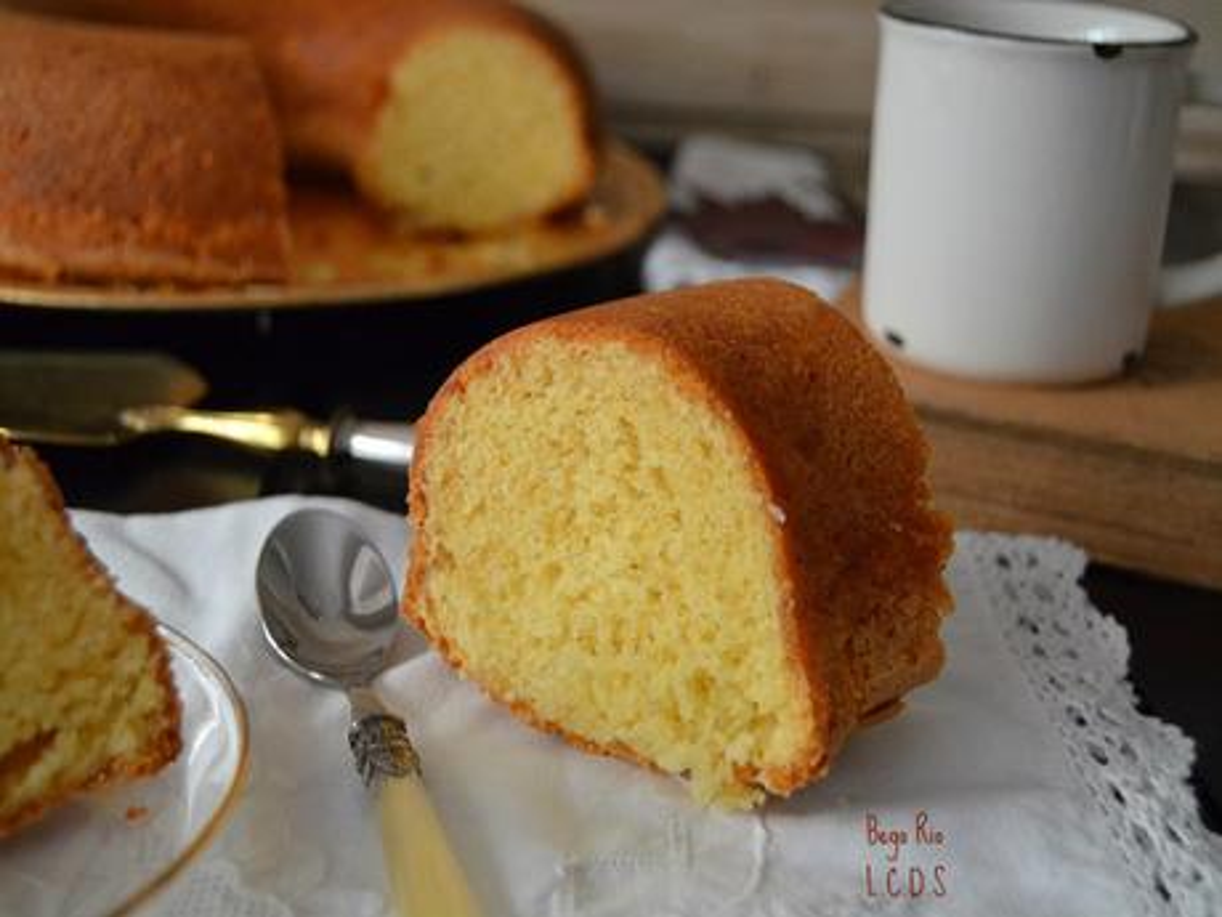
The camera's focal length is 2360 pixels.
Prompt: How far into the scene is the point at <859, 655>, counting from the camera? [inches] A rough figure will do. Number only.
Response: 16

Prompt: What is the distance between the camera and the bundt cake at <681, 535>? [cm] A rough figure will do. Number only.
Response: 40

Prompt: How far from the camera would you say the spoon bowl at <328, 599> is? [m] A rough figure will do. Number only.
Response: 0.44

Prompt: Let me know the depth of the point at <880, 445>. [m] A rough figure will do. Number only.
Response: 0.41

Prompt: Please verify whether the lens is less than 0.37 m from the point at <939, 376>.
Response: Nope.

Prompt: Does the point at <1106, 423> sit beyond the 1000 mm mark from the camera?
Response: Nope.

